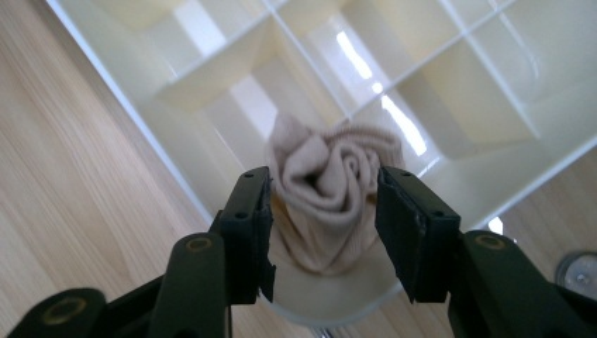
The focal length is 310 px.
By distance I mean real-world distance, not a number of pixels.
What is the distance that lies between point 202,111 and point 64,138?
0.09 metres

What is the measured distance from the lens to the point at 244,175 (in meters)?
0.10

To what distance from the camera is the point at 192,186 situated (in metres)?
0.11

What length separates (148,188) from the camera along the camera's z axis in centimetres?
18.3

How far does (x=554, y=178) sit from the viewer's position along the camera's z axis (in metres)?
0.19

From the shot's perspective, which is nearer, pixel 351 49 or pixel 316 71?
pixel 316 71

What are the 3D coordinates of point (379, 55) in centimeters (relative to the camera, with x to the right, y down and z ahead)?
(4.9, -6.8, 18.2)

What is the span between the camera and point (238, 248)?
72 millimetres

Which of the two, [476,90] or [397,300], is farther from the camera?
[397,300]

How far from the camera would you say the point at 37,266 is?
18.2 cm

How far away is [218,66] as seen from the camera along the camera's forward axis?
148 millimetres

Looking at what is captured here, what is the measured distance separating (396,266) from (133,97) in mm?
105

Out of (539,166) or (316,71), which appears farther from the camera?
(316,71)

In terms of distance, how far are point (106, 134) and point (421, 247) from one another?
0.19m

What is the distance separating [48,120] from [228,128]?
10.9 centimetres

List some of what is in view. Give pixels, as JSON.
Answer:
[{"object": "rolled beige sock", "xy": [331, 190]}]

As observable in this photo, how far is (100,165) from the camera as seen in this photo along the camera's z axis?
0.598ft

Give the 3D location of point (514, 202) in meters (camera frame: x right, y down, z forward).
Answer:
(0.077, 0.011, 0.108)
